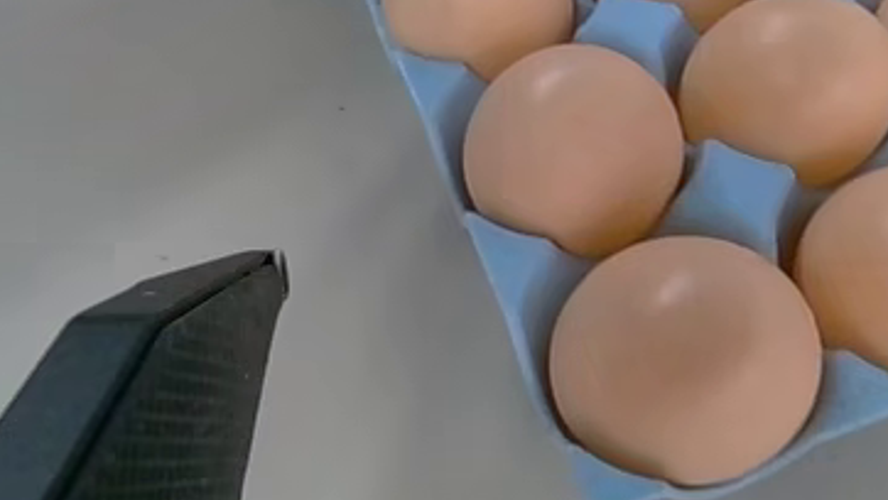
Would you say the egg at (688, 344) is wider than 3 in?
No.

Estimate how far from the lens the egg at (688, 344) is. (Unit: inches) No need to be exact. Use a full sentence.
The range from the camera to the egg at (688, 344) is 6 in.

